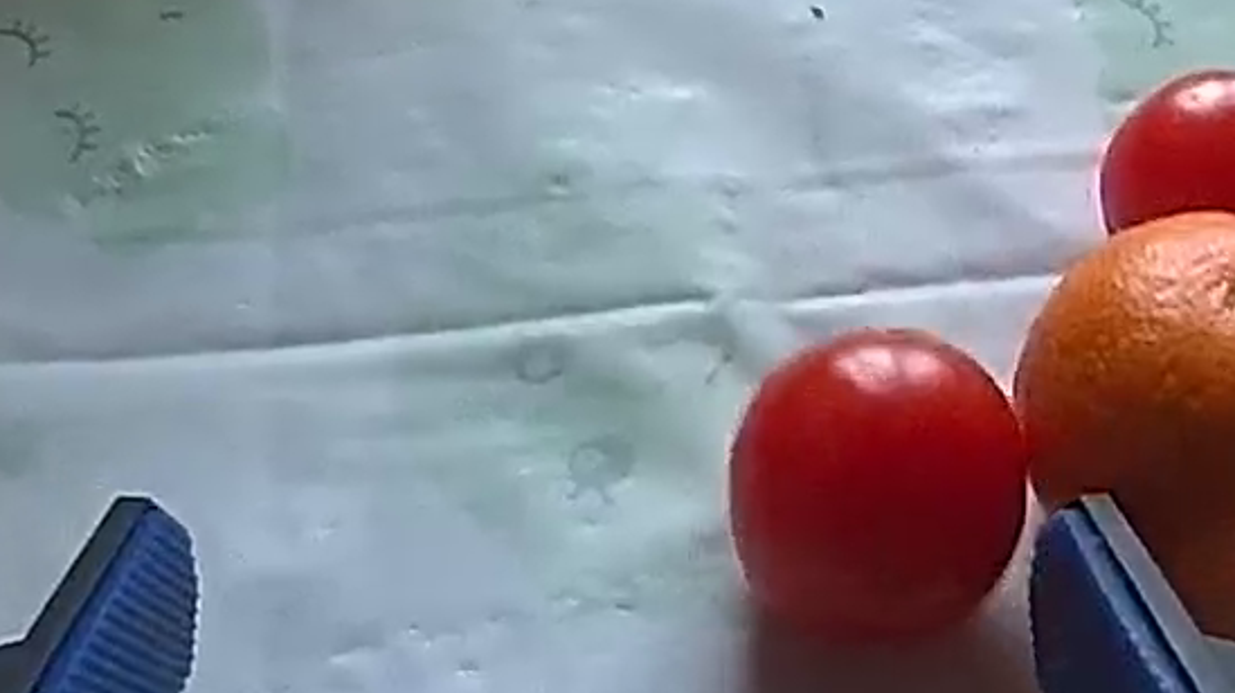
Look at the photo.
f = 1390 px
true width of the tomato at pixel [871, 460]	3 cm
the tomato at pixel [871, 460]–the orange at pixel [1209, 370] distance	3 cm
